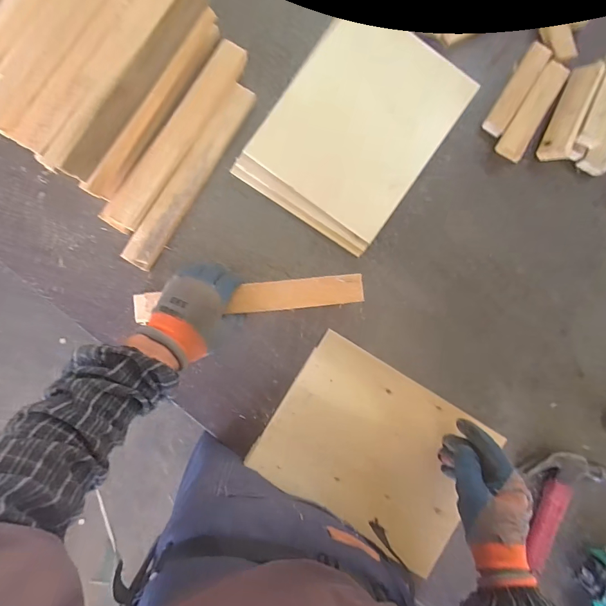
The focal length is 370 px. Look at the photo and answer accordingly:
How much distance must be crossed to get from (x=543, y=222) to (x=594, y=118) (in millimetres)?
172

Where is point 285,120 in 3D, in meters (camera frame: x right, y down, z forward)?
(-0.027, -0.274, 0.559)

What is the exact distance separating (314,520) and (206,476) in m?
0.144

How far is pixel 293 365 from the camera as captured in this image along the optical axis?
21.81 inches

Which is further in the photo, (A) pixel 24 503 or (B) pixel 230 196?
(B) pixel 230 196

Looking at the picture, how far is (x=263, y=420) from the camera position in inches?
21.66

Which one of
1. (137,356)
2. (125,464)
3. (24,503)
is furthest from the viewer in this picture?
(125,464)

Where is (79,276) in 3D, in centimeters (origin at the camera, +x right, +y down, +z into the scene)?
(-32.8, -3.9, 54.4)

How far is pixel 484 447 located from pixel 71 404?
468mm

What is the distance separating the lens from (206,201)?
551mm

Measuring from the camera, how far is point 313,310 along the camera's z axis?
553mm

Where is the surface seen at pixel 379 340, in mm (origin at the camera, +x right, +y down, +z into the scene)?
(116, 57, 564)

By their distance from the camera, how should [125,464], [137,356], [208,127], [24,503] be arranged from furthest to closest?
[125,464], [208,127], [137,356], [24,503]

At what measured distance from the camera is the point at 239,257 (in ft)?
1.827

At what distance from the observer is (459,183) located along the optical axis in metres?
0.578

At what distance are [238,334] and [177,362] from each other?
122 millimetres

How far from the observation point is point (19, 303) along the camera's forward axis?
1373mm

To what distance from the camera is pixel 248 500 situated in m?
0.425

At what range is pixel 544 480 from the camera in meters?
0.553

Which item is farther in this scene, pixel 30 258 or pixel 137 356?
pixel 30 258

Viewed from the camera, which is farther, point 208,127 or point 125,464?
point 125,464

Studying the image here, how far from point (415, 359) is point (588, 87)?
48.8 cm

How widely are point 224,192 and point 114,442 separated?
360 mm
